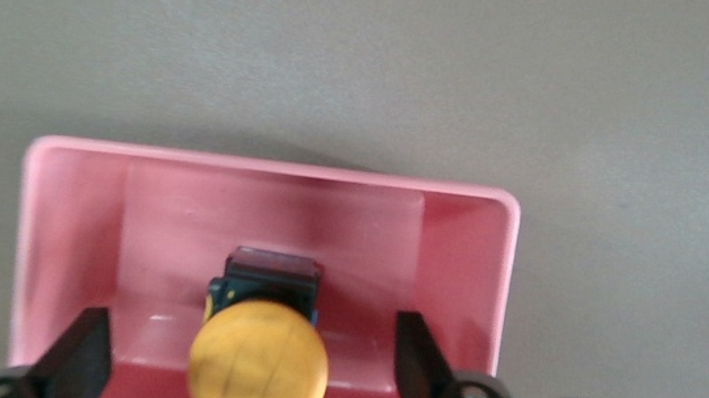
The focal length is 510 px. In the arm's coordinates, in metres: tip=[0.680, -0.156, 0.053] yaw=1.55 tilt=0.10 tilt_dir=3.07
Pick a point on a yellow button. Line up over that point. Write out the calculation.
Yellow button: pixel (257, 359)
Where the gripper would land: (257, 326)
Error right in the image ≈ 0.001 m
Error up in the image ≈ 0.001 m
Image right, in the arm's axes = (cos(yaw), sin(yaw)) = (cos(1.55), sin(1.55)) = (0.021, 1.000)
Image up, in the arm's axes = (-sin(yaw), cos(yaw)) = (-1.000, 0.021)
Move = error right × image right + error up × image up = 0.001 × (0.021, 1.000) + 0.001 × (-1.000, 0.021) = (-0.001, 0.001) m
New position = tip + move = (0.680, -0.156) + (-0.001, 0.001) = (0.679, -0.155) m
Distance to move = √((-0.001)² + 0.001²) = 0.001 m
Already lined up (within 0.02 m)? 0.001 < 0.02, so yes
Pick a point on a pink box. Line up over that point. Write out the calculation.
Pink box: pixel (128, 227)
Where the gripper would land: (257, 326)
Error right in the image ≈ -0.058 m
Error up in the image ≈ 0.024 m
Image right, in the arm's axes = (cos(yaw), sin(yaw)) = (cos(1.55), sin(1.55)) = (0.021, 1.000)
Image up, in the arm's axes = (-sin(yaw), cos(yaw)) = (-1.000, 0.021)
Move = error right × image right + error up × image up = -0.058 × (0.021, 1.000) + 0.024 × (-1.000, 0.021) = (-0.025, -0.057) m
New position = tip + move = (0.680, -0.156) + (-0.025, -0.057) = (0.655, -0.213) m
Distance to move = √((-0.025)² + (-0.057)²) = 0.062 m
Already lined up (within 0.02 m)? 0.062 ≥ 0.02, so no
